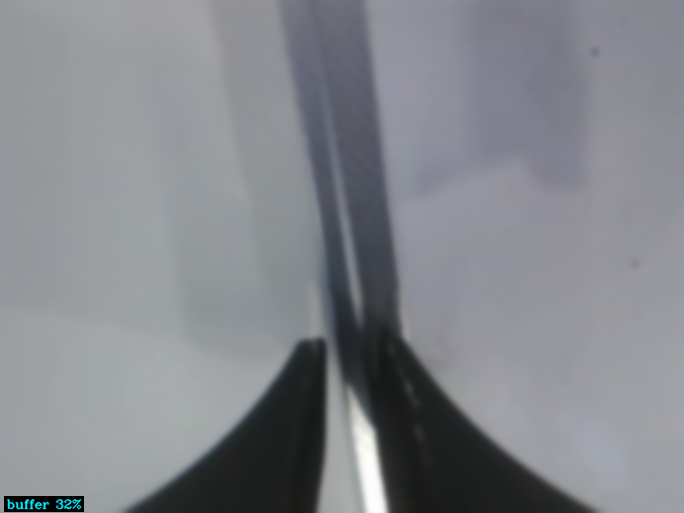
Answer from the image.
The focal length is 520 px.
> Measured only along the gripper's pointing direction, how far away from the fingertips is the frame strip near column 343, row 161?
1.4 cm in the pointing direction.
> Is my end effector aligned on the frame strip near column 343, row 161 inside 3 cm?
No
